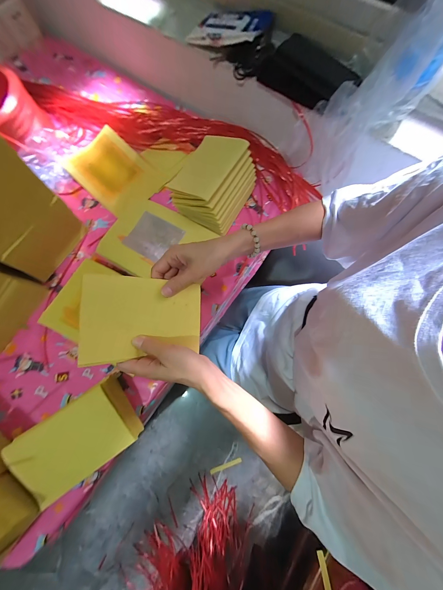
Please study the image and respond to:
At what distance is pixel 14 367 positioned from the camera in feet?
1.425

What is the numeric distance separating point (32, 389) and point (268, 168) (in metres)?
0.717

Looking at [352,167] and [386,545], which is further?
[352,167]

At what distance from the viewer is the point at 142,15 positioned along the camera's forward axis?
0.514 metres

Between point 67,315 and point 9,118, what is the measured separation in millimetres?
475

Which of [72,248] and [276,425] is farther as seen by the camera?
[72,248]

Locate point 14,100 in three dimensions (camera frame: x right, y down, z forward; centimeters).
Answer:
(-47.8, -45.0, 49.4)

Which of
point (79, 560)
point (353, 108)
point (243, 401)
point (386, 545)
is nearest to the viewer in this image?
point (386, 545)

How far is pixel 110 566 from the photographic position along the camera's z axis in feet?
3.042

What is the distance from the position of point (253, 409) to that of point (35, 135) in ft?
2.547

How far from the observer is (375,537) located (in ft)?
0.623

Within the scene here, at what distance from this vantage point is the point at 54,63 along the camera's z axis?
67.6 centimetres

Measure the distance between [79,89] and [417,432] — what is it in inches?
40.59

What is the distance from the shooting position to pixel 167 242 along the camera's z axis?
17.88 inches

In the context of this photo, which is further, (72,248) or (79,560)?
(79,560)

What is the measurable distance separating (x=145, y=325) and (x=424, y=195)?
1.203 ft

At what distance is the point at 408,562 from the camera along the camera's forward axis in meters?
0.165

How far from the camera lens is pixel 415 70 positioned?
325 mm

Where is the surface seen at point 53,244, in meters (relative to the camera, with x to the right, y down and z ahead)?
(-0.390, -0.117, 0.495)

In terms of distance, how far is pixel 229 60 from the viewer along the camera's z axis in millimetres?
473

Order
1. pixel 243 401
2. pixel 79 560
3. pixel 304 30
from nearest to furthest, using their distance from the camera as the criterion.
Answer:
pixel 243 401 < pixel 304 30 < pixel 79 560

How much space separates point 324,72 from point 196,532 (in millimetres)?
1598

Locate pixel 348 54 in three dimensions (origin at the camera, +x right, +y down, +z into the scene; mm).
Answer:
(243, -462, 410)
